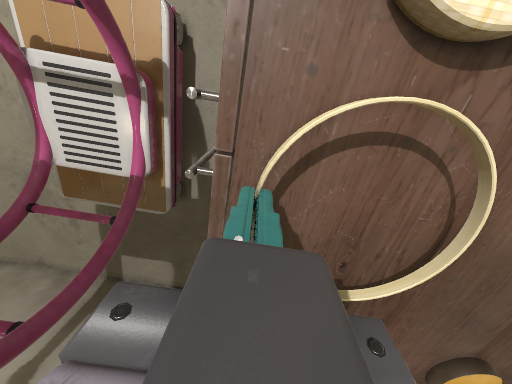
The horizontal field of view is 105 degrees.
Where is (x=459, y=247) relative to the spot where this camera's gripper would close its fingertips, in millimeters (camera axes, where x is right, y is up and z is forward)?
(182, -46, 9)

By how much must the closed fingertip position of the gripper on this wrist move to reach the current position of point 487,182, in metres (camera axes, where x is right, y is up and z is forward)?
(0.178, 0.011, -0.016)

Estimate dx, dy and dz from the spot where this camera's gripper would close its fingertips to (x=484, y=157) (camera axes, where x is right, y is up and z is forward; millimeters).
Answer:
(167, 29, -23)

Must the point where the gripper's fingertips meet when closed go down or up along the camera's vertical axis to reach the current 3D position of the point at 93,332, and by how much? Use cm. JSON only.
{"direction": "down", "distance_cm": 2.8}

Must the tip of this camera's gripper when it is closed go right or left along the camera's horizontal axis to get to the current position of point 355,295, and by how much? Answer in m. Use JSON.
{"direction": "right", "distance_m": 0.105}

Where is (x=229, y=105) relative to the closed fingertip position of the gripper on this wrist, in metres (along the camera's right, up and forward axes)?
(-0.023, 0.080, 0.006)

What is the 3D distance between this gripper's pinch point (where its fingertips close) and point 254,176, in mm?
36

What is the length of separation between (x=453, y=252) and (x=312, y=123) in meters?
0.180

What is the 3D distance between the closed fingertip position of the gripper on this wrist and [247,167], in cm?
4.0

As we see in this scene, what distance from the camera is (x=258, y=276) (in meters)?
0.040

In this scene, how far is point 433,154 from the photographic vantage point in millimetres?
184

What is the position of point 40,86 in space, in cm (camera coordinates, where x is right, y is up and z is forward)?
(-69.3, 33.9, 64.0)

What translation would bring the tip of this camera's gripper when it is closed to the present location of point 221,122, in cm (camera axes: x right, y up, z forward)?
(-3.1, 6.7, 1.2)

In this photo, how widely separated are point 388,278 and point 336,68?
0.248 metres

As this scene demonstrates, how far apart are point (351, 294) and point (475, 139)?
170 mm

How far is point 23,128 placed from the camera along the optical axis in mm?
967

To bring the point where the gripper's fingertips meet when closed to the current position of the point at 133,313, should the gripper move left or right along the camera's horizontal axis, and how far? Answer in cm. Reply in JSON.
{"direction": "left", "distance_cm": 3.1}

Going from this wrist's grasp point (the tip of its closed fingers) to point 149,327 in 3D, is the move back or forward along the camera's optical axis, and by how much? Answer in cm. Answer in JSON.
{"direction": "back", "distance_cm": 12.0}

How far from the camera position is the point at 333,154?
7.38 inches

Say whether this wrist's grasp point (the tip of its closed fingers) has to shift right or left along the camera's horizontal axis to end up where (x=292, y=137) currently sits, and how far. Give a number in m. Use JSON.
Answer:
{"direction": "right", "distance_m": 0.027}
